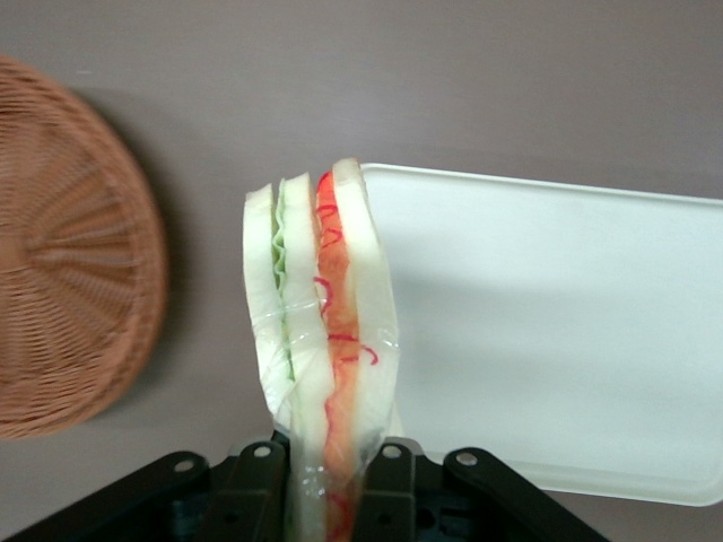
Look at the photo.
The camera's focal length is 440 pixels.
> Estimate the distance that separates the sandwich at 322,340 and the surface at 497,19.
Roughly 312 millimeters
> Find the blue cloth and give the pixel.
This image doesn't seem to have a blue cloth in it.
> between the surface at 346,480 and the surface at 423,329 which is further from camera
The surface at 423,329
